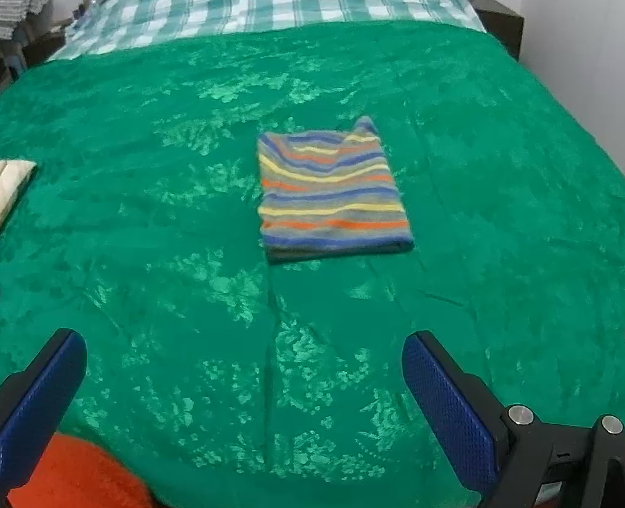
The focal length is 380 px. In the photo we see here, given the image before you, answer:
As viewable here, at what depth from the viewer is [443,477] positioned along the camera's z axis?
0.981ft

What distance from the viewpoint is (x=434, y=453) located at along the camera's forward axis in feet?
1.011

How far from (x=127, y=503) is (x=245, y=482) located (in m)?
0.112

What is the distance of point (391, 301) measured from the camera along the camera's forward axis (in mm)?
409

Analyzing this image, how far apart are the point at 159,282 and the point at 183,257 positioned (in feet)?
0.149

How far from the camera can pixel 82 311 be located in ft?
1.270

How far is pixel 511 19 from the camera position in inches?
52.93

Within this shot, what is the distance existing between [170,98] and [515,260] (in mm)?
726

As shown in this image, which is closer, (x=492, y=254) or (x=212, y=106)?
(x=492, y=254)

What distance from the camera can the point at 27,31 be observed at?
145.3cm

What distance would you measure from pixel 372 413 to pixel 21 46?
2.442 m

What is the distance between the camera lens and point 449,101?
68.4 cm

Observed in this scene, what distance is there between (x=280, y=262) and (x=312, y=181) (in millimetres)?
142

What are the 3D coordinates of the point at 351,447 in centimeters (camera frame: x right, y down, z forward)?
(4.2, 17.8, 31.6)

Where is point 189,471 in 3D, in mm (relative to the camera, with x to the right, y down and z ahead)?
(-105, 210, 303)

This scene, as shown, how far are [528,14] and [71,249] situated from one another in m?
2.245

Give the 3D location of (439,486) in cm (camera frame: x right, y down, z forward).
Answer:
(12.9, 21.8, 29.7)

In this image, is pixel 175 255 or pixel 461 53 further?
pixel 461 53

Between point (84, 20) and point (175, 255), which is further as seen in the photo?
point (84, 20)

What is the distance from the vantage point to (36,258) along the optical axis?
0.438 metres

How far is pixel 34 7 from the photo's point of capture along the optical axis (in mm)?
1340

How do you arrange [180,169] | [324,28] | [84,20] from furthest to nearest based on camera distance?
[84,20] → [324,28] → [180,169]

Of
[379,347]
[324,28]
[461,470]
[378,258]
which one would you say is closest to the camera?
[461,470]
